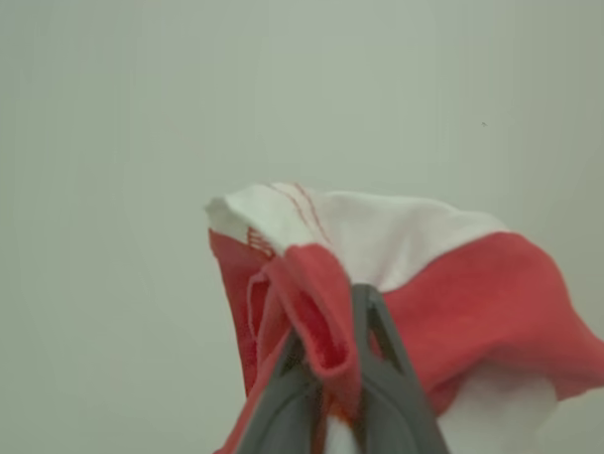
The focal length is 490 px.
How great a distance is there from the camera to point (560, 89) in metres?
0.65

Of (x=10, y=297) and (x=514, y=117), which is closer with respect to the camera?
(x=10, y=297)

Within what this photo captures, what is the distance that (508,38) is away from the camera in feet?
2.00

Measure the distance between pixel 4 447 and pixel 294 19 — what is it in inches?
17.79

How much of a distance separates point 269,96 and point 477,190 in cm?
27.3

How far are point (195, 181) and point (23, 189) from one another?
13.6 cm

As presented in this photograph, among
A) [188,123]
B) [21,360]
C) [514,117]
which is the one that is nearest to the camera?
[21,360]

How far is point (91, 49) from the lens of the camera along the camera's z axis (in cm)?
42.0

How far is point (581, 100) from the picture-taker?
0.66m

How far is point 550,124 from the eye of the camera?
637 mm

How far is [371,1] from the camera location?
1.735 feet

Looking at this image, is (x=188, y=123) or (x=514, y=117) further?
(x=514, y=117)

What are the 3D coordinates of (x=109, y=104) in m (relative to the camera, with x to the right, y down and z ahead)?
(-0.159, -0.100, 0.425)

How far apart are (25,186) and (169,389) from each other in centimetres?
20.6

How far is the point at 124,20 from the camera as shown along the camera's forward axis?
1.410 feet

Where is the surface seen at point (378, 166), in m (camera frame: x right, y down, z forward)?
(0.082, -0.064, 0.527)

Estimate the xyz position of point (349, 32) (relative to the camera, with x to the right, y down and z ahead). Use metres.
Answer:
(0.049, -0.196, 0.517)

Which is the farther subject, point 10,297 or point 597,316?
point 597,316

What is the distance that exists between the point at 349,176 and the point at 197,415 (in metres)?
0.28

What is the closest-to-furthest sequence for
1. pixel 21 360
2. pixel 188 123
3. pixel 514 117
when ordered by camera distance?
pixel 21 360
pixel 188 123
pixel 514 117

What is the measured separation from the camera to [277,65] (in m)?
0.48

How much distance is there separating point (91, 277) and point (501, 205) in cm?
46.5

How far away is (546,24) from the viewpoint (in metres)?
0.64
